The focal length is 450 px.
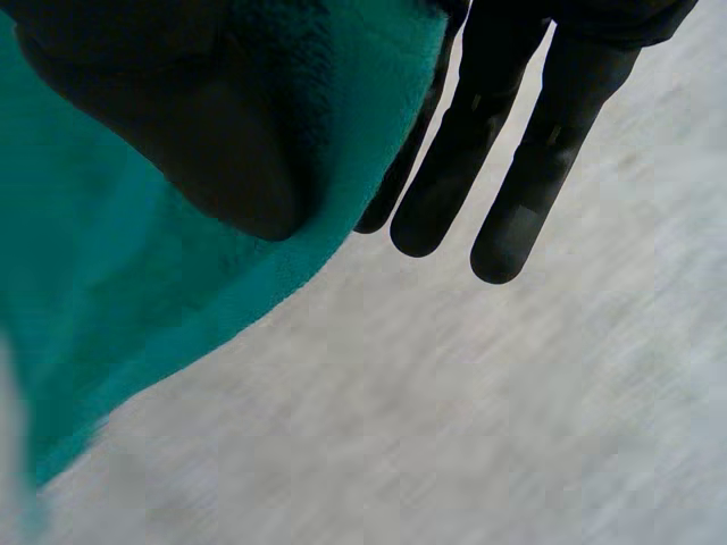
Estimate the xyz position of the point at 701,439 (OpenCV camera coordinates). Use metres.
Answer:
(0.425, 0.213, 0.552)

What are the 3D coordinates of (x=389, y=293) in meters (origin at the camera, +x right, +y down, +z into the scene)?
(0.034, 0.029, 0.519)

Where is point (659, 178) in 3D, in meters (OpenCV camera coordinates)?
(0.405, -0.122, 0.599)

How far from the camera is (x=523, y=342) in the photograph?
53.5 centimetres

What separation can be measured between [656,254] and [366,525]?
1.614 ft

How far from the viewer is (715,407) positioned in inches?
22.11

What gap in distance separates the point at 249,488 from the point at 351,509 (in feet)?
0.365

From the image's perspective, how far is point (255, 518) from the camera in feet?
1.519

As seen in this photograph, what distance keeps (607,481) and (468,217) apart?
0.355 m

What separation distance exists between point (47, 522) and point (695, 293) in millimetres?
792

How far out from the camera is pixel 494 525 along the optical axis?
499mm

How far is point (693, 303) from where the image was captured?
579 mm

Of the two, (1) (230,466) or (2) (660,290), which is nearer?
(1) (230,466)

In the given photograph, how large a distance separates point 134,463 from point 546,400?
46.1 cm

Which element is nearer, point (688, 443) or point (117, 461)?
point (117, 461)

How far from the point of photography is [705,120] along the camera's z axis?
0.624m

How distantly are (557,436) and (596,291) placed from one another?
0.185 metres

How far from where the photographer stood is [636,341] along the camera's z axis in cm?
55.8

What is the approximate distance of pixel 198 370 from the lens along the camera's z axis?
47.6 cm

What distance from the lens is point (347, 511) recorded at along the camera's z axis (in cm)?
47.8
